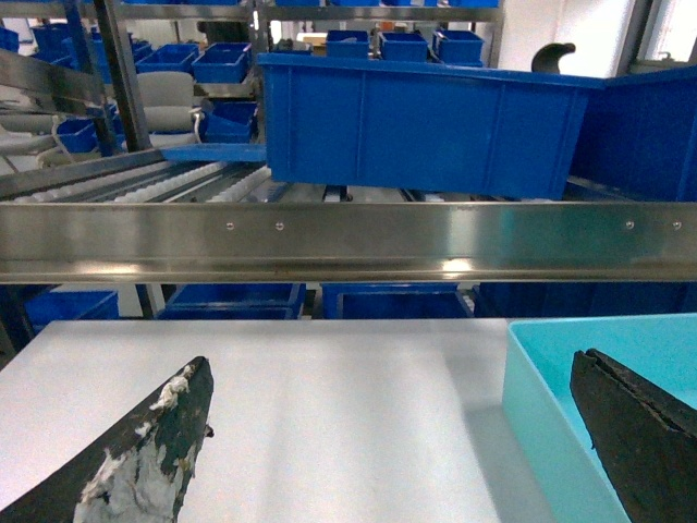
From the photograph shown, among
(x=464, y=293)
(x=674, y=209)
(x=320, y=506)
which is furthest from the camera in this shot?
(x=464, y=293)

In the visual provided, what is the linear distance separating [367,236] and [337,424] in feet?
0.691

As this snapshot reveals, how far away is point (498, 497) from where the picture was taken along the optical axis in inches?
14.64

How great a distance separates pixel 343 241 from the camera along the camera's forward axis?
0.519m

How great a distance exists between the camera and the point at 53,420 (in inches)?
17.89

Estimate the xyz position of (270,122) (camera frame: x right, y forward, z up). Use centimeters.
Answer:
(-11.8, 61.5, 20.8)

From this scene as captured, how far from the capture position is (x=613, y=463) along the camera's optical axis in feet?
0.296

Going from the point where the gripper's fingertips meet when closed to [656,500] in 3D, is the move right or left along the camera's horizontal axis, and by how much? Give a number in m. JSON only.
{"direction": "right", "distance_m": 0.046}

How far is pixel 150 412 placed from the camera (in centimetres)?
7.8

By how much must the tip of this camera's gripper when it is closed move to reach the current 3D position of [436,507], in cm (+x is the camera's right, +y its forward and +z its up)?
(5.8, 26.5, -17.4)

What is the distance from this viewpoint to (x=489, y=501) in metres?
0.368

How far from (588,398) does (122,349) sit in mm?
577

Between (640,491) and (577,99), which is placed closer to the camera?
(640,491)

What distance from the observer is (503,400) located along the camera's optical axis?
1.479ft

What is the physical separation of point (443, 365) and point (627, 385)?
446 millimetres

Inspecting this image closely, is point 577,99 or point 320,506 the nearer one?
point 320,506

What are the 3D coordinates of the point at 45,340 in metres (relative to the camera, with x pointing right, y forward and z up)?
(-0.403, 0.572, -0.090)

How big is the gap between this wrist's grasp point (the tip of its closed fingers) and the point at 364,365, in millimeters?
431

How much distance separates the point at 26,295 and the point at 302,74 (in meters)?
0.595

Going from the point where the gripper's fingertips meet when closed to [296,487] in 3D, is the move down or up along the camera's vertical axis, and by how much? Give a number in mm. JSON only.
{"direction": "down", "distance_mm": 166}

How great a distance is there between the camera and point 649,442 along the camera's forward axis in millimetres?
80

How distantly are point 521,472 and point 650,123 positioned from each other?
19.32 inches

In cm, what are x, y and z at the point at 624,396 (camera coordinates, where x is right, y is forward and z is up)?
(5.2, 8.5, -2.4)

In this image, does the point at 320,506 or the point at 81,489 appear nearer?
the point at 81,489

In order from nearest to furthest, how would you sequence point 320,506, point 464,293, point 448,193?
point 320,506
point 448,193
point 464,293

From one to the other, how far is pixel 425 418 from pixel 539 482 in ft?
0.382

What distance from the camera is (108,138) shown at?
3.938 feet
